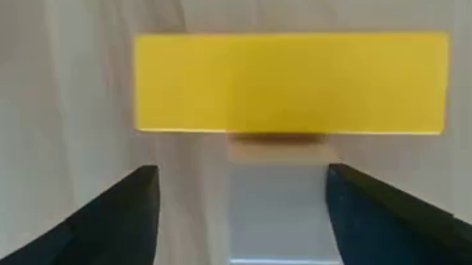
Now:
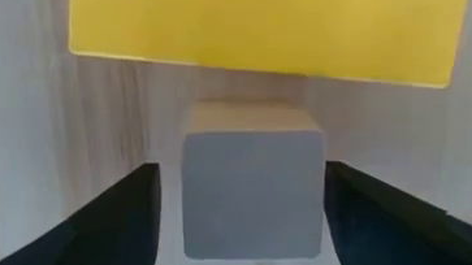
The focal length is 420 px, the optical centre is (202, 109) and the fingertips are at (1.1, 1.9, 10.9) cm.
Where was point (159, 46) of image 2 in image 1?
[205, 119]
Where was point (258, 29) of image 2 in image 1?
[281, 100]
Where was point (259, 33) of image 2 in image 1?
[282, 103]
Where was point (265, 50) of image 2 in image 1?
[289, 116]
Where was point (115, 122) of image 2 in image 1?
[176, 181]
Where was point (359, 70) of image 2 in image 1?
[365, 126]
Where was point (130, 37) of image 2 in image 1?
[184, 115]
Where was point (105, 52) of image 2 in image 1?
[165, 128]
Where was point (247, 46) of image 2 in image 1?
[274, 114]
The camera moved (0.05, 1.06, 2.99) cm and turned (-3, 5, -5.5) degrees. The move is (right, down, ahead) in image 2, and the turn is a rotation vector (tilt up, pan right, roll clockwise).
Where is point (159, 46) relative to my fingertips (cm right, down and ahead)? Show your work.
In image 1: (205, 119)
Lens distortion: small
With the camera's turn undone = (205, 119) rotated by (3, -5, 5.5) degrees = (168, 95)
Disparity in y = 95 − 46 = 49 px
Pixels from centre = 95 − 109 = -14 px
Depth = (focal length × move down − pixels from centre × move ahead) / disparity = (420 × 1.06 − (-14) × 2.99) / 49 = (445.2 − (-41.86)) / 49 = 487.06 / 49 = 9.9 cm
Right of the camera = (x − centre x) × depth / focal length = (159 − 202) × 9.9 / 420 = -1.0 cm
Down from the camera = (y − centre y) × depth / focal length = (46 − 109) × 9.9 / 420 = -1.5 cm
Offset = (right, down, depth) − fingertips = (-1.0, -1.5, 9.9) − (1.1, 1.9, 10.9) = (-2.1, -3.4, -1.0) cm
Would closing now pinch that exact spot? no
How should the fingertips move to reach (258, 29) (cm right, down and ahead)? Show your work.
In image 1: (281, 100)
Lens distortion: small
With the camera's turn undone = (281, 100) rotated by (3, -5, 5.5) degrees = (245, 84)
Disparity in y = 84 − 29 = 55 px
Pixels from centre = 84 − 109 = -25 px
Depth = (focal length × move down − pixels from centre × move ahead) / disparity = (420 × 1.06 − (-25) × 2.99) / 55 = (445.2 − (-74.75)) / 55 = 519.95 / 55 = 9.5 cm
Right of the camera = (x − centre x) × depth / focal length = (258 − 202) × 9.5 / 420 = 1.3 cm
Down from the camera = (y − centre y) × depth / focal length = (29 − 109) × 9.5 / 420 = -1.8 cm
Offset = (right, down, depth) − fingertips = (1.3, -1.8, 9.5) − (1.1, 1.9, 10.9) = (0.2, -3.7, -1.4) cm
Would closing now pinch that exact spot? no
